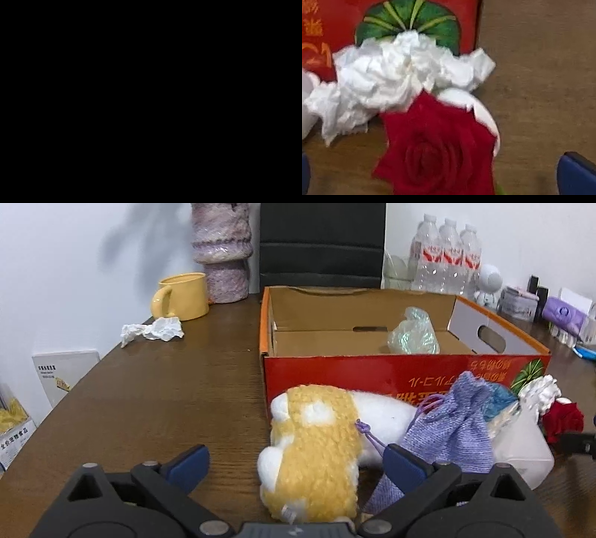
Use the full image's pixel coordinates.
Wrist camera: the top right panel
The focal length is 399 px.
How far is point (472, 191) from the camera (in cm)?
16.0
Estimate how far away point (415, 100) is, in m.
0.184
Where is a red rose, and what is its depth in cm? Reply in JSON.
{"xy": [437, 160], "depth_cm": 16.0}
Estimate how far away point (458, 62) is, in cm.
19.5
